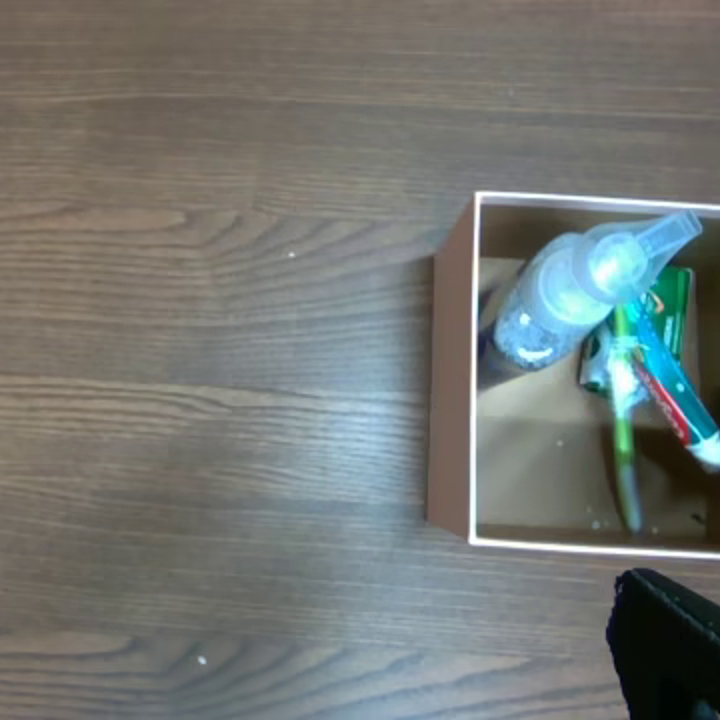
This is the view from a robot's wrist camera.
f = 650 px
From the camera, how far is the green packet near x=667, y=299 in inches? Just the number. 16.5
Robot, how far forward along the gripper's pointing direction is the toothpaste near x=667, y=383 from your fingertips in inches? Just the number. 10.9
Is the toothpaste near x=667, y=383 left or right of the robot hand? right
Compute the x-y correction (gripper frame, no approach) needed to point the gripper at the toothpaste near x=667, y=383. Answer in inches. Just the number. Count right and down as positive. [8.8, 4.4]
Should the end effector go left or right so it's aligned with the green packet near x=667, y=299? right
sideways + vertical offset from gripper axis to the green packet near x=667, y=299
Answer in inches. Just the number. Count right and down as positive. [9.4, 3.0]
